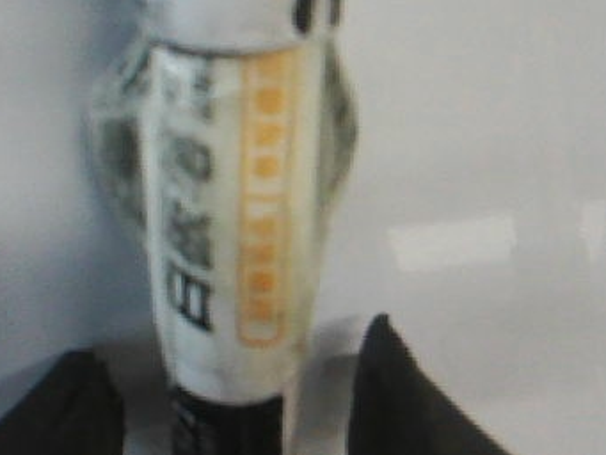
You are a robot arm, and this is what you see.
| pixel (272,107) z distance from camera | 75 mm |
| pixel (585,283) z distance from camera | 135 mm |
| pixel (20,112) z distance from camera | 100 mm |
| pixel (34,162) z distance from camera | 104 mm |
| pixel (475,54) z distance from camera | 110 mm |
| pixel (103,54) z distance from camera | 98 mm |
